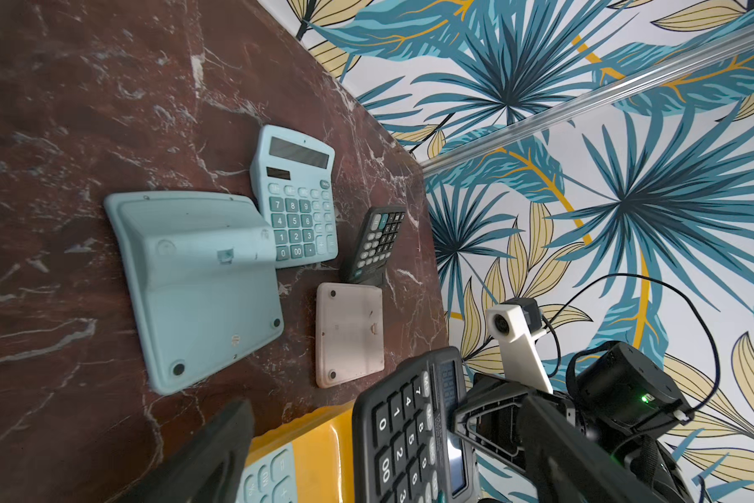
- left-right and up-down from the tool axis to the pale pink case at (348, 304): Left: 50 mm, down: 146 mm.
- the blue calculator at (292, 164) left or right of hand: Left.
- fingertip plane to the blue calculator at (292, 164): 284 mm.
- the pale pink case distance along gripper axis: 247 mm.
